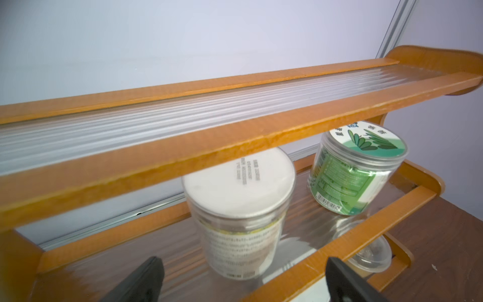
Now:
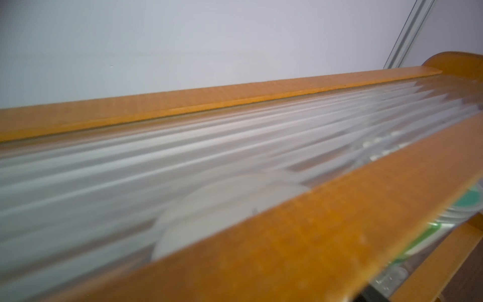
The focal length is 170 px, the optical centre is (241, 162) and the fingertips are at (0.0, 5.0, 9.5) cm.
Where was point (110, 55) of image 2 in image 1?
[132, 60]
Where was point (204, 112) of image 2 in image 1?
[205, 93]
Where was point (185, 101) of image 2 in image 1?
[192, 87]
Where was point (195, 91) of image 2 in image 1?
[196, 82]
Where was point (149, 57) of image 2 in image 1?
[162, 60]
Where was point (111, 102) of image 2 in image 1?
[151, 89]
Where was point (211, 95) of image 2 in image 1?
[209, 83]
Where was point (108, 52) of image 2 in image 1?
[131, 57]
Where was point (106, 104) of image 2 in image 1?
[149, 89]
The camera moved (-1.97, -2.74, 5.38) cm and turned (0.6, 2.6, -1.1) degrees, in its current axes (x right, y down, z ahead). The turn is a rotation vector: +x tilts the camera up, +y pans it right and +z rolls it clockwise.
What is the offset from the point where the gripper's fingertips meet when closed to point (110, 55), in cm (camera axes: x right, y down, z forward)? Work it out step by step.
Same point in image 1: (132, 60)
Lens distortion: small
With the camera's turn undone = (132, 60) rotated by (-0.6, -2.6, 1.1) degrees = (124, 57)
Shift in x = 124 - 110 = 14 px
Pixels from centre = 124 - 241 = -117 px
Depth = (focal length * move right - pixels from centre * move ahead) / shift = (170 * (-1.97) - (-117) * 5.38) / 14 = (-334.9 - (-629.46)) / 14 = 294.56 / 14 = 21.0 cm
Right of the camera: about -16.3 cm
Down from the camera: about -12.5 cm
From the fingertips = (right, down, depth) - fingertips = (-16.3, -12.5, 21.0) - (0.0, 5.0, 9.5) = (-16.3, -17.5, 11.5) cm
Between the fingers? no
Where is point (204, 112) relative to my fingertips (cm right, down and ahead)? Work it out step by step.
Same point in image 1: (205, 93)
Lens distortion: small, but non-square pixels can throw off triangulation
Estimated depth: about 9.0 cm
Right of the camera = (x - centre x) * depth / focal length = (204 - 241) * 9.0 / 170 = -2.0 cm
Down from the camera = (y - centre y) * depth / focal length = (112 - 162) * 9.0 / 170 = -2.6 cm
From the fingertips = (right, down, depth) - fingertips = (-2.0, -2.6, 9.0) - (0.0, 5.0, 9.5) = (-2.0, -7.6, -0.5) cm
Between the fingers? no
